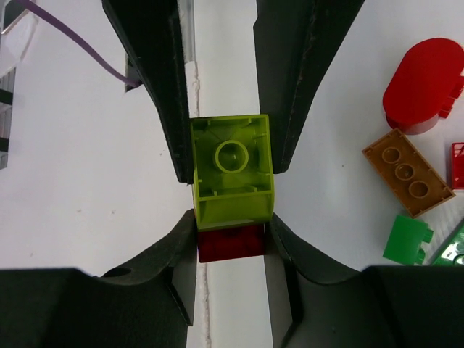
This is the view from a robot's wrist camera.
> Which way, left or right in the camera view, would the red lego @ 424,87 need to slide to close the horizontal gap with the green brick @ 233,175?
left
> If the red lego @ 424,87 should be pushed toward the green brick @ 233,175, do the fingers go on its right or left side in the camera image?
right
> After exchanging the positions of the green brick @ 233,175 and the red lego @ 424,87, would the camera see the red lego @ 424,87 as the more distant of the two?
no
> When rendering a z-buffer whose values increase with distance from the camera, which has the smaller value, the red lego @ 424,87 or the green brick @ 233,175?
the green brick
